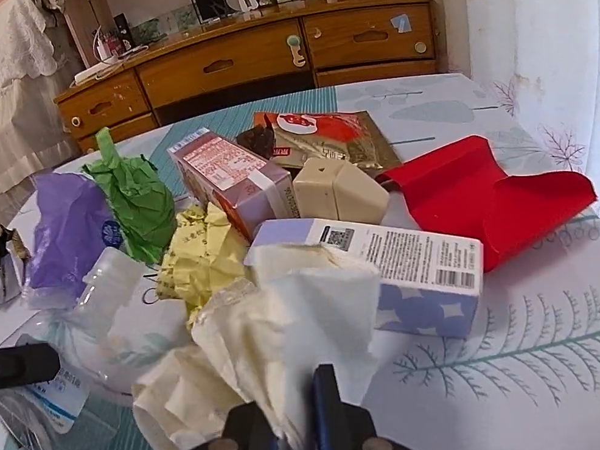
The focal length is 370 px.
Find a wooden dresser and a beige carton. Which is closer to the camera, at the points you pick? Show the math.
Wooden dresser: at (266, 53), depth ≈ 85.6 cm
Beige carton: at (339, 193), depth ≈ 17.8 cm
Compare the depths: 17.8 < 85.6
Closer to the camera: beige carton
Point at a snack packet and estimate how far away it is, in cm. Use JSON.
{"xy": [327, 133], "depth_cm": 27.4}
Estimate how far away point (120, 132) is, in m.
1.041
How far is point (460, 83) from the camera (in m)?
0.382
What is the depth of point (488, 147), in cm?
23.8
